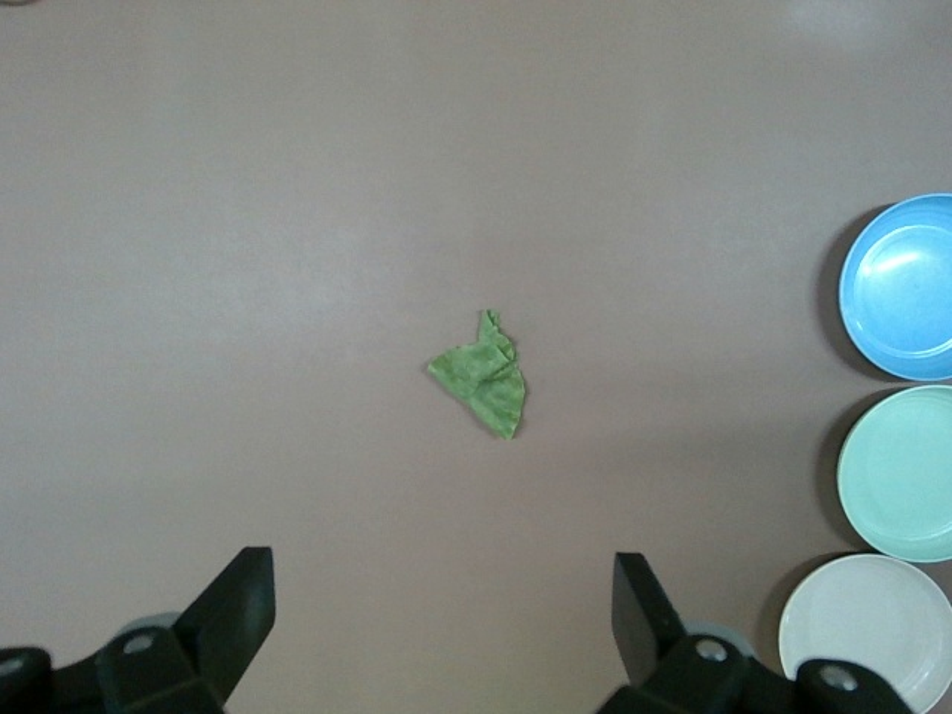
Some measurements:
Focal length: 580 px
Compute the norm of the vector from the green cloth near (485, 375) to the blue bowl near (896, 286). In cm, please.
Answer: Around 46.1 cm.
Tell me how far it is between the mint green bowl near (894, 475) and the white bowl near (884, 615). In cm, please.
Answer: Around 16.1 cm.
